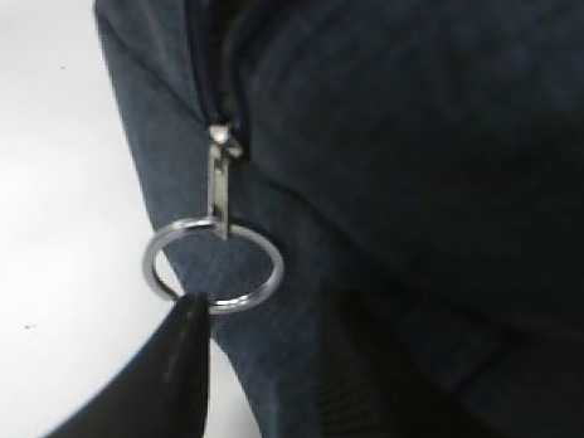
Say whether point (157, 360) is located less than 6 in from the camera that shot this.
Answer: yes
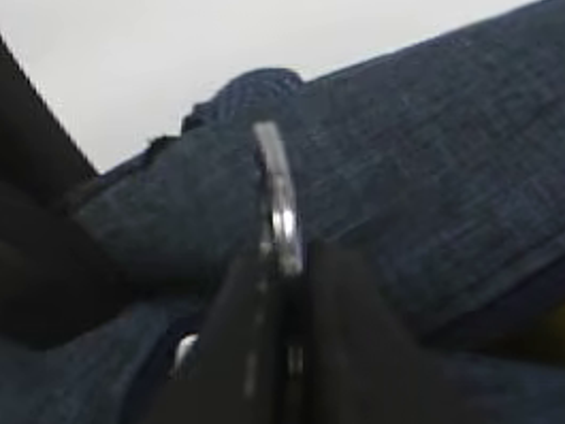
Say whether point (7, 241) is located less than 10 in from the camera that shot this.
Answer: yes
